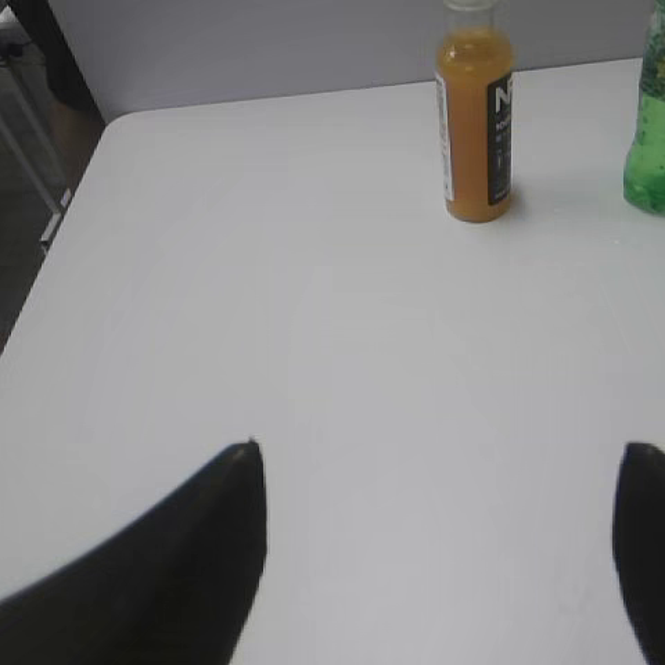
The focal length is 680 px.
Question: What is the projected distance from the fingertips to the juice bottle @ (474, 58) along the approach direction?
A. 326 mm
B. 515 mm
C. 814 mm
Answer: A

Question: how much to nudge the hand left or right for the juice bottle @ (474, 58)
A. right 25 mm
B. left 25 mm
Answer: A

